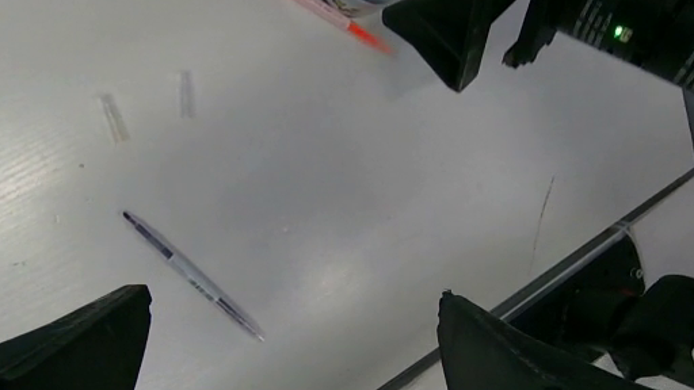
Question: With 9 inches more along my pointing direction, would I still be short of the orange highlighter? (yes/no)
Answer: Yes

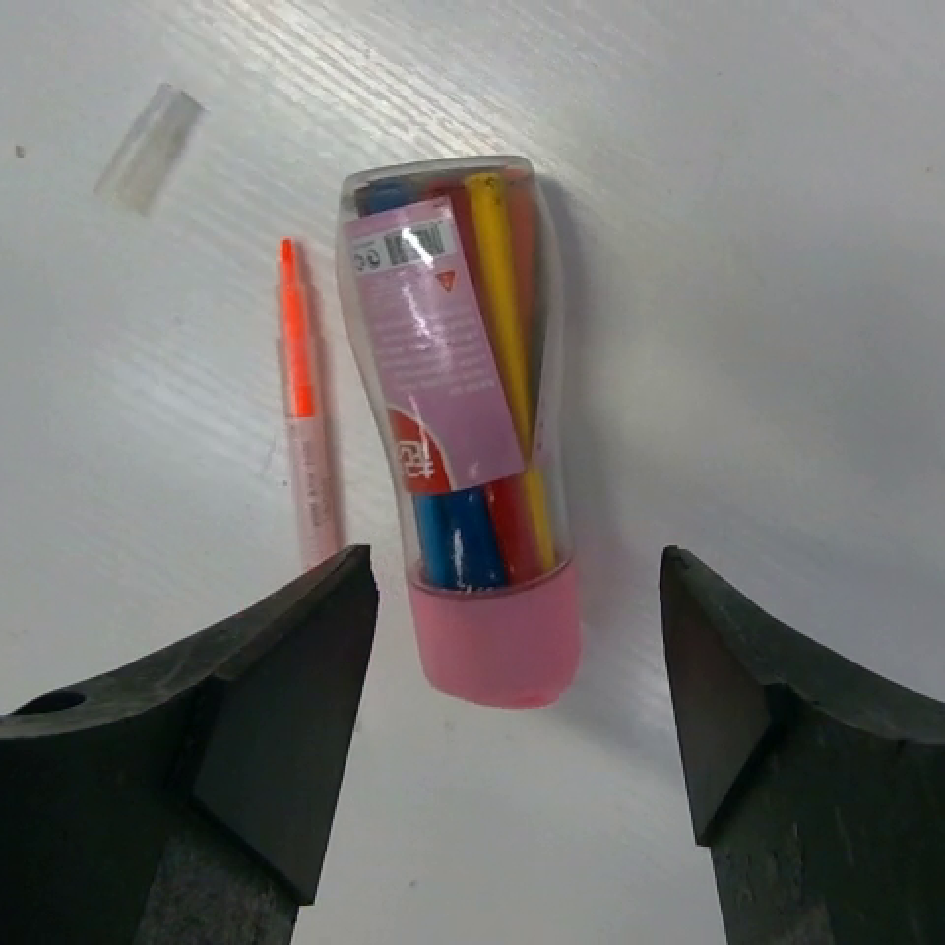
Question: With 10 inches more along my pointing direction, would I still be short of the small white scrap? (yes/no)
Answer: No

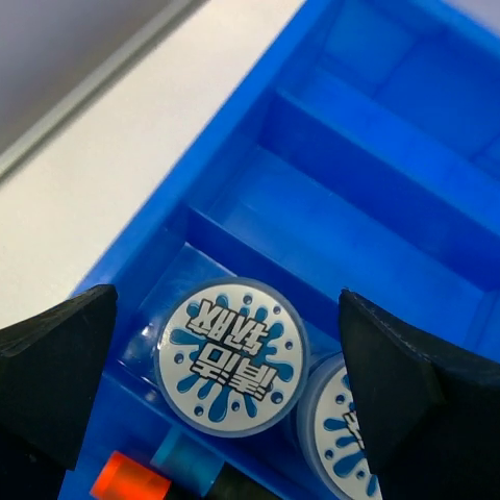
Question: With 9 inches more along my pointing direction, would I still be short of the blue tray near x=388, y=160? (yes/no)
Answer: No

